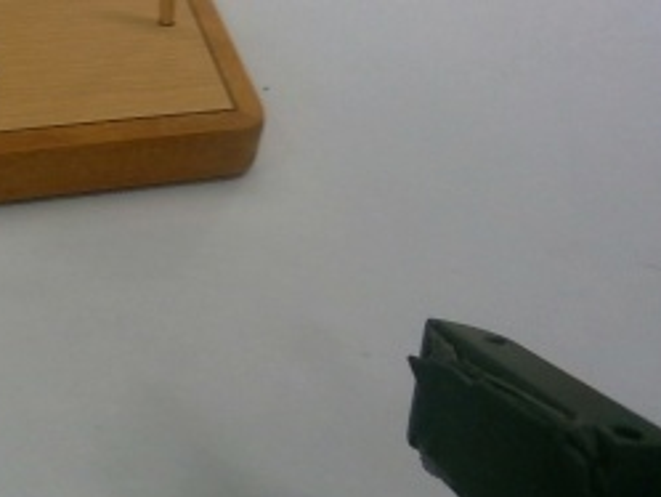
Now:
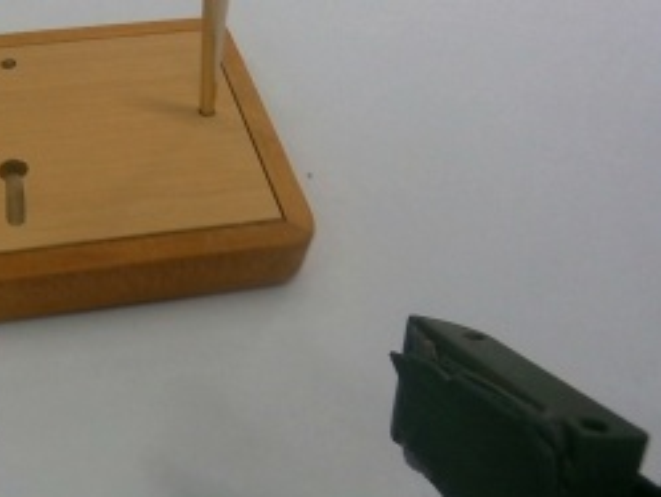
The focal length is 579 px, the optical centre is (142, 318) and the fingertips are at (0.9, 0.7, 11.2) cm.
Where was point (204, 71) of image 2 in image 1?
out of view
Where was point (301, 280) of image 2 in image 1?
[255, 174]
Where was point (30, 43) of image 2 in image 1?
out of view
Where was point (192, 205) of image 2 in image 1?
[149, 98]
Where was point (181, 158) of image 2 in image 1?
[141, 60]
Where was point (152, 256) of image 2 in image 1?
[110, 138]
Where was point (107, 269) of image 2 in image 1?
[67, 151]
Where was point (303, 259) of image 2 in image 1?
[256, 152]
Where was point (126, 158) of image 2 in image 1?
[88, 59]
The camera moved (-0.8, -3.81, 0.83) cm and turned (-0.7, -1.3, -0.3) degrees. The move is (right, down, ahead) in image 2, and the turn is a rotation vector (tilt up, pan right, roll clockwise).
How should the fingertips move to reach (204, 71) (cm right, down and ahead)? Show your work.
Match in image 1: out of view, so can't triangulate
Depth ~ 19.0 cm
Right of the camera = (x - centre x) * depth / focal length = (204 - 142) * 19.0 / 579 = 2.0 cm
Down from the camera = (y - centre y) * depth / focal length = (71 - 318) * 19.0 / 579 = -8.1 cm
From the fingertips = (right, down, depth) - fingertips = (2.0, -8.1, 19.0) - (0.9, 0.7, 11.2) = (1.1, -8.8, 7.8) cm
Would the fingertips close on that exact spot? no
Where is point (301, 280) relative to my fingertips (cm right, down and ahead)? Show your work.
Match in image 1: (255, 174)
Lens distortion: small
Corrected for the turn = (255, 174) rotated by (0.7, 1.3, 0.3) degrees = (270, 166)
Shift in y = 166 - 280 = -114 px
Pixels from centre = 166 - 318 = -152 px
Depth = (focal length * move down - pixels from centre * move ahead) / shift = (579 * (-3.81) - (-152) * 0.83) / (-114) = (-2205.99 - (-126.16)) / (-114) = -2079.83 / (-114) = 18.2 cm
Right of the camera = (x - centre x) * depth / focal length = (301 - 142) * 18.2 / 579 = 5.0 cm
Down from the camera = (y - centre y) * depth / focal length = (280 - 318) * 18.2 / 579 = -1.2 cm
From the fingertips = (right, down, depth) - fingertips = (5.0, -1.2, 18.2) - (0.9, 0.7, 11.2) = (4.1, -1.9, 7.0) cm
Would the fingertips close on that exact spot? no
